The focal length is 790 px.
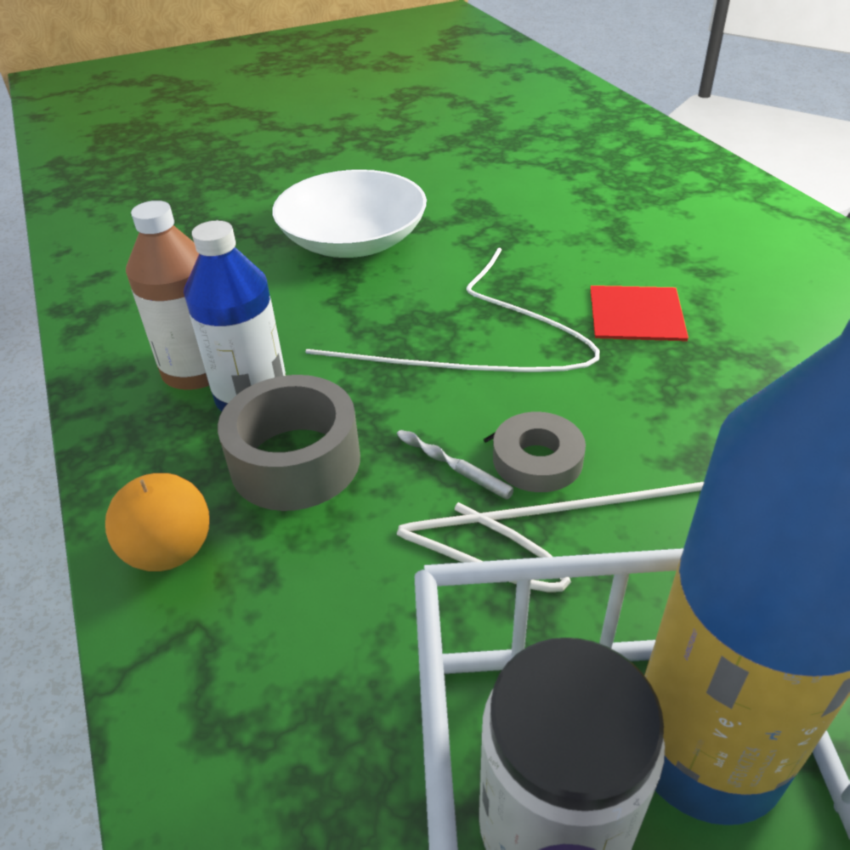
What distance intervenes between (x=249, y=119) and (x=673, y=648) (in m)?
1.043

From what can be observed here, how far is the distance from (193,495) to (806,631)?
1.288 feet

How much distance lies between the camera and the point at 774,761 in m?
0.371

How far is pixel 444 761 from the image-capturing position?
1.143ft

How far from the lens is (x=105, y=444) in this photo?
0.659 metres

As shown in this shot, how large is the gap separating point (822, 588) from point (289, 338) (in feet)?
1.868

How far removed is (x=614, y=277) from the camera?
820 mm

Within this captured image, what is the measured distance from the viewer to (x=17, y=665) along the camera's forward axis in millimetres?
1301

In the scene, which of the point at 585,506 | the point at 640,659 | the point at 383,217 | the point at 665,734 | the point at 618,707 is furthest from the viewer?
the point at 383,217

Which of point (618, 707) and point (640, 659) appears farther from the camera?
point (640, 659)

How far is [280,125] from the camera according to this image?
114.5cm

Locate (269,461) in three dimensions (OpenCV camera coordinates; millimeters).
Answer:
(-113, 26, 570)

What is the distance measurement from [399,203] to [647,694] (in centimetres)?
69.3

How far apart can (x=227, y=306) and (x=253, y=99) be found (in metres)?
0.759

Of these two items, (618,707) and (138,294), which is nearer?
(618,707)

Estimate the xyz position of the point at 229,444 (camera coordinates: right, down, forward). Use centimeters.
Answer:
(-14.6, 1.4, 58.5)

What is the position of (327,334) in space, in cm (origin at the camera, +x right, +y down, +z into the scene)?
(-9.4, -8.8, 76.3)

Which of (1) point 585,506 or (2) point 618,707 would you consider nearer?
(2) point 618,707

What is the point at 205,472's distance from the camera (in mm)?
632

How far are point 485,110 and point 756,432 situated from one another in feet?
3.256

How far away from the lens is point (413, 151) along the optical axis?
3.490 ft

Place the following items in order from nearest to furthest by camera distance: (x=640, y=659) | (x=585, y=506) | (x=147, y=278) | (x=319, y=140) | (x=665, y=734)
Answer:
(x=665, y=734) < (x=640, y=659) < (x=585, y=506) < (x=147, y=278) < (x=319, y=140)

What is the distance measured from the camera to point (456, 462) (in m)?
0.619
